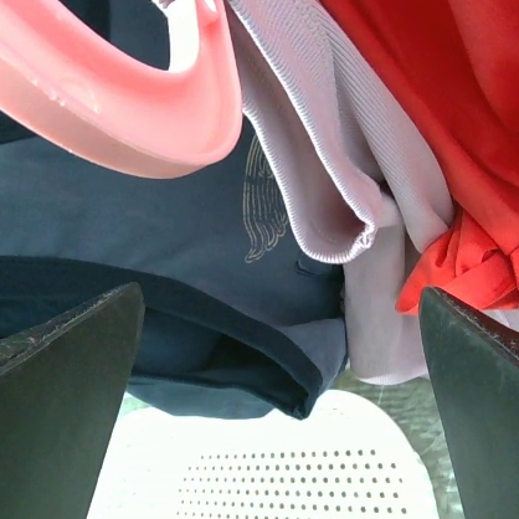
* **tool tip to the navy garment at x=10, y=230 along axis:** 45 mm
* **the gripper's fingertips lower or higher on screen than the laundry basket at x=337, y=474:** higher
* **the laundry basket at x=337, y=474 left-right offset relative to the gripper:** 41 mm right
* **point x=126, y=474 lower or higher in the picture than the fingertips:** lower
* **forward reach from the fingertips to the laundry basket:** 29 mm
